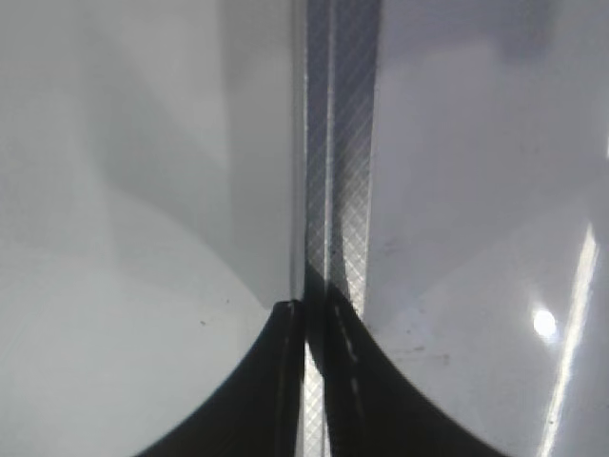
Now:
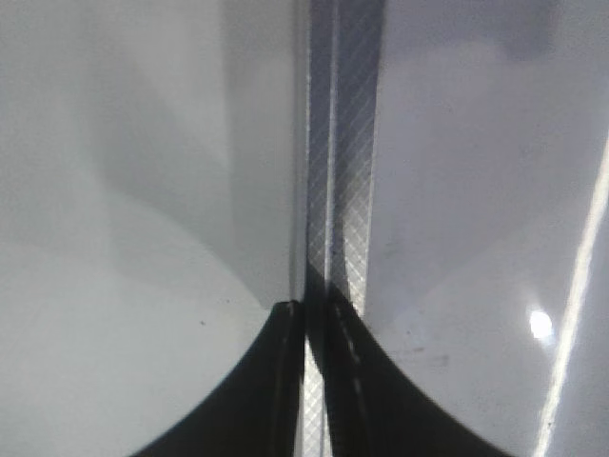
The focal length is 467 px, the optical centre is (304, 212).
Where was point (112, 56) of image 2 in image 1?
[111, 56]
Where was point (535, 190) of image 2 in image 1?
[537, 189]
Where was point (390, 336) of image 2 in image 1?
[392, 336]
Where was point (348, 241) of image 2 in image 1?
[347, 240]
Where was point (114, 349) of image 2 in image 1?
[115, 350]
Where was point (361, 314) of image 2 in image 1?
[360, 313]
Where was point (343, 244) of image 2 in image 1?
[342, 243]
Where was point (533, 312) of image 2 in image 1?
[535, 310]
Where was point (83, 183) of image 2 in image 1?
[82, 183]
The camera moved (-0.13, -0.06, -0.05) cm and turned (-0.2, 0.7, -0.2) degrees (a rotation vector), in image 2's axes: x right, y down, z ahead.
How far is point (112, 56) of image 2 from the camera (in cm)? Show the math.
Same point in image 1: (111, 56)
Lens distortion: small
With the camera's turn undone = (111, 56) rotated by (0.2, -0.7, 0.2) degrees = (105, 53)
Shift in x = 105 − 112 = -7 px, too small to triangulate
Depth by eye ≈ 9.7 cm
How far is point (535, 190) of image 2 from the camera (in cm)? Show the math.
Same point in image 1: (537, 189)
Lens distortion: small
With the camera's turn undone = (537, 189) rotated by (0.2, -0.7, 0.2) degrees = (530, 188)
Shift in x = 530 − 535 = -5 px, too small to triangulate
Depth by eye ≈ 12.0 cm
